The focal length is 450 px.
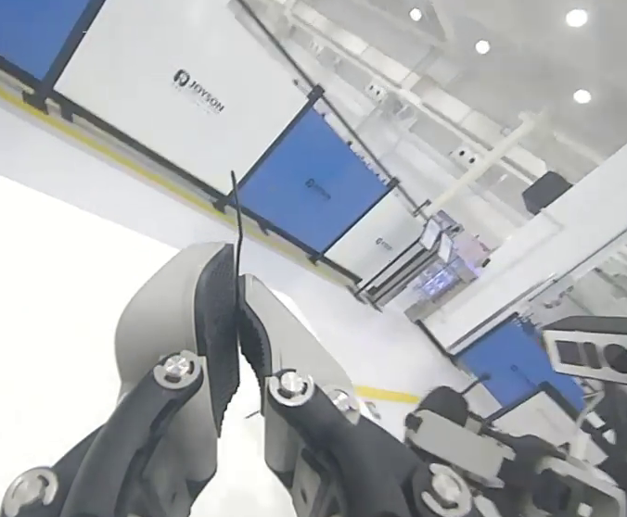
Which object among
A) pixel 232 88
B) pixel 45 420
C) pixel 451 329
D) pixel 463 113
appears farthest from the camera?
pixel 463 113

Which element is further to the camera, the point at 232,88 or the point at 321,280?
the point at 321,280

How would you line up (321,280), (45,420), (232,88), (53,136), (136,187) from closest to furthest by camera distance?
(45,420)
(53,136)
(136,187)
(232,88)
(321,280)

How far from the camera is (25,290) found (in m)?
0.316

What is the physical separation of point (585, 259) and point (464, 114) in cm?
248.9

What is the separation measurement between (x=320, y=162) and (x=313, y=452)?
10.190 feet

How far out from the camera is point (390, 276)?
4.184 meters

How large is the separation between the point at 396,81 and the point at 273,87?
155.81 inches

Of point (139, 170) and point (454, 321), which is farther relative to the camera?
point (454, 321)

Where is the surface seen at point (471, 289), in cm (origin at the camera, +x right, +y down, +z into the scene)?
(156.5, 32.8, 459.6)

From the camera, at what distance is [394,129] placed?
598.6 centimetres

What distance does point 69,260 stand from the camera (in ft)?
1.277

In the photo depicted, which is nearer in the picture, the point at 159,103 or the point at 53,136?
the point at 53,136

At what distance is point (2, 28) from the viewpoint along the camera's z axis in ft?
5.483

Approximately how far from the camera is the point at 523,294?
430.3cm

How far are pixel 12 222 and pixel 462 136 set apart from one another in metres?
5.827

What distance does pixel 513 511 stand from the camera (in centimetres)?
24.6

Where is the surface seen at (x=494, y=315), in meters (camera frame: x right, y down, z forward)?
(1.715, 0.566, 4.416)

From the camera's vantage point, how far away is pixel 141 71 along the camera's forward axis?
211.3 centimetres

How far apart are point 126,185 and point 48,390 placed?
6.673ft

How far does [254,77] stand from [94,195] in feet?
4.071

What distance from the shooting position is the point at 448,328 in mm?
4642

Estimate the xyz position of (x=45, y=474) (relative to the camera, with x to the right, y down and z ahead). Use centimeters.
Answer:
(-4.9, 4.0, 6.7)
